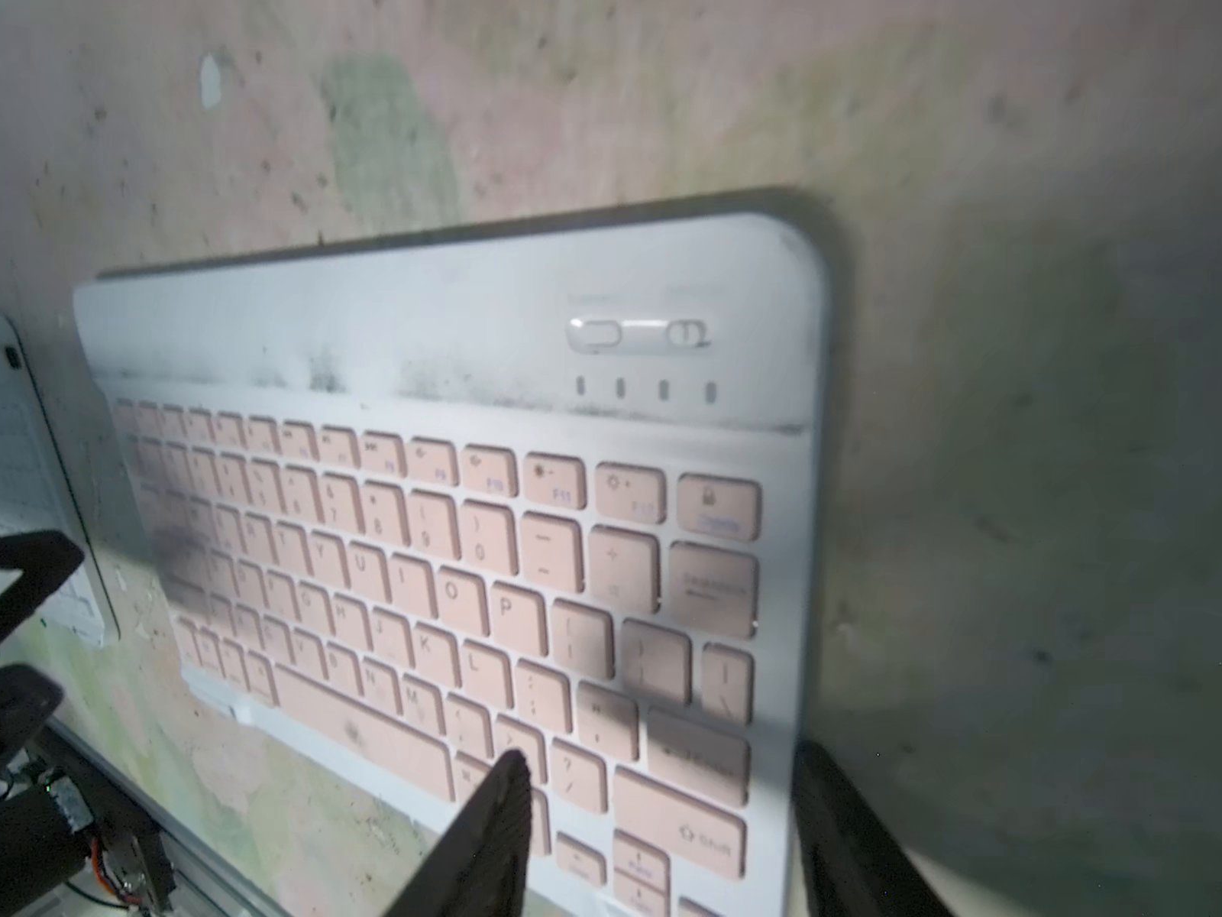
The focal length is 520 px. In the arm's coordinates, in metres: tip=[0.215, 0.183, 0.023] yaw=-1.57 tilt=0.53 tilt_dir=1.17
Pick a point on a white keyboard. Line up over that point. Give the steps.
White keyboard: pixel (475, 456)
Where the gripper would land: (668, 741)
Offset right in the picture ≈ -0.044 m
Offset up in the picture ≈ 0.049 m
Picture right, in the arm's axes = (cos(yaw), sin(yaw)) = (cos(-1.57), sin(-1.57)) = (0.001, -1.000)
Picture up, in the arm's axes = (-sin(yaw), cos(yaw)) = (1.000, 0.001)
Move = offset right * picture right + offset up * picture up = -0.044 * (0.001, -1.000) + 0.049 * (1.000, 0.001) = (0.049, 0.044) m
Target = tip + move = (0.215, 0.183) + (0.049, 0.044) = (0.264, 0.227) m
Length of the move = sqrt(0.049^2 + 0.044^2) = 0.066 m
Lined up to begin with (within 0.02 m)? 0.066 >= 0.02, so no
